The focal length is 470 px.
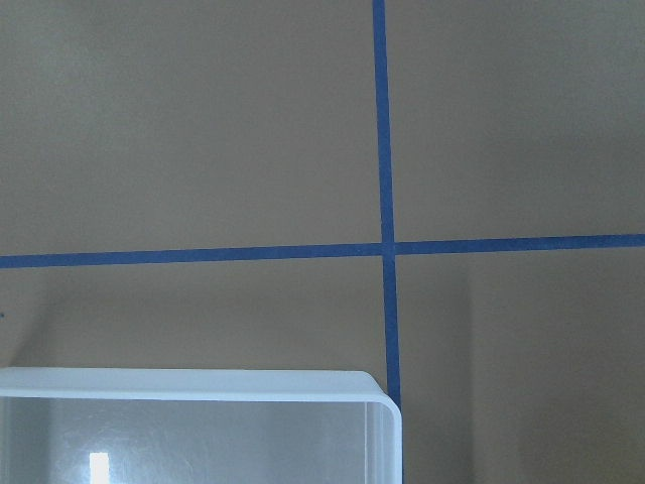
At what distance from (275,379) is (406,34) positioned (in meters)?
0.284

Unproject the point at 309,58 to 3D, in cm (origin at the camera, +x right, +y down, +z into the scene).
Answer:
(-1.1, -14.9, 37.7)

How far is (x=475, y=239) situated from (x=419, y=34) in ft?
0.553

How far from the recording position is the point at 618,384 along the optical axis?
0.354 m

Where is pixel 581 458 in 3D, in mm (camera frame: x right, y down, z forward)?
(195, 162, 353)

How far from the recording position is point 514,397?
35.8 cm

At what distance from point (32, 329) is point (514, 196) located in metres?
0.399

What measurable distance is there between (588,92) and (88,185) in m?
0.405

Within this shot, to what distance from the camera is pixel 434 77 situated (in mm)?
371

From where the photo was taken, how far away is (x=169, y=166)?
0.380 meters

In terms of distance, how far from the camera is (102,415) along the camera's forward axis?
37.2 cm

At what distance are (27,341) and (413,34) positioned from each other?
397mm

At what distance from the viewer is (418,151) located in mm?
370

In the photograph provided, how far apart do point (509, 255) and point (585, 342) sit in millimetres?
87

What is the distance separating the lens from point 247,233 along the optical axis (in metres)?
0.374

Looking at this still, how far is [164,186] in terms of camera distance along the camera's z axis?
379 mm

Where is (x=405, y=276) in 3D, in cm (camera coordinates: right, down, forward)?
(6.4, 2.5, 36.6)

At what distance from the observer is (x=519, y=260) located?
362 mm
